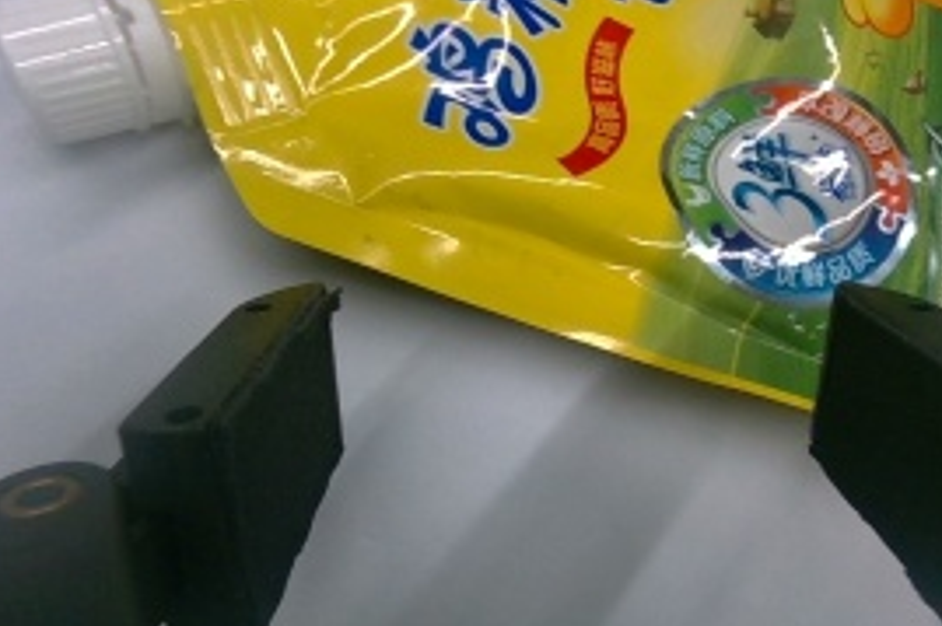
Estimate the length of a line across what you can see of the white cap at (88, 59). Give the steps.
Actual size ≈ 2.0 cm
Edge pixels: (16, 78), (168, 40)
Size in the image = sqrt((168 - 16)^2 + (78 - 40)^2) = 157 px
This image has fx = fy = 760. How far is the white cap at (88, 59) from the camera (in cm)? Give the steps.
Depth = focal length * actual size / size in the image = 760 * 2.0 / 157 = 9.7 cm
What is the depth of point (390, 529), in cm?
11.1
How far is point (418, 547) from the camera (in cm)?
11.1
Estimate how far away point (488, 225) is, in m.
0.116
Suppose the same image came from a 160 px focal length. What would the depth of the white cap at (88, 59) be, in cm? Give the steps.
Depth = focal length * actual size / size in the image = 160 * 2.0 / 157 = 2.0 cm
